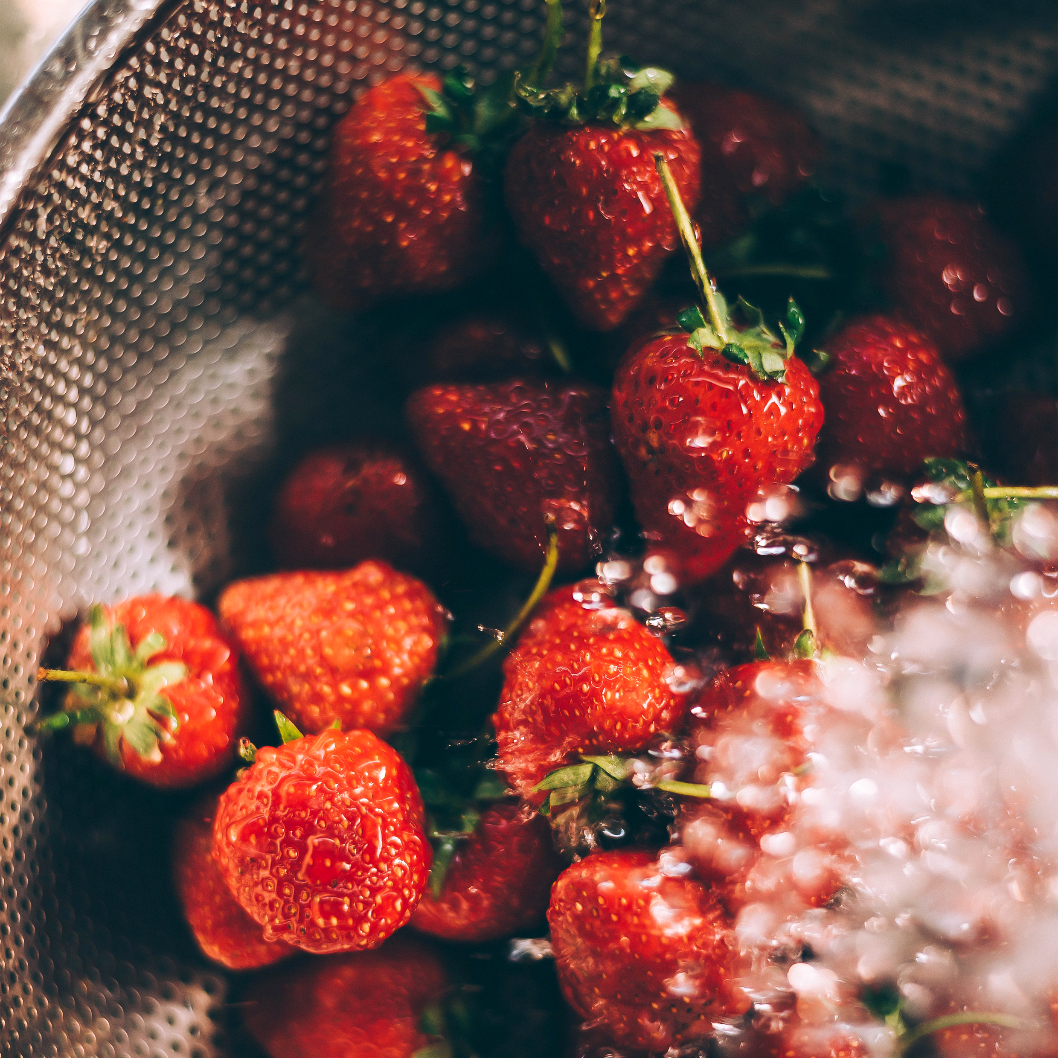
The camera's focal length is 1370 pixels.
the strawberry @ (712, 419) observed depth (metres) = 0.198
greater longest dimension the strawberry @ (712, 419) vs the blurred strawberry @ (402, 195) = strawberry
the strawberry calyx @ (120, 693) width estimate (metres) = 0.024
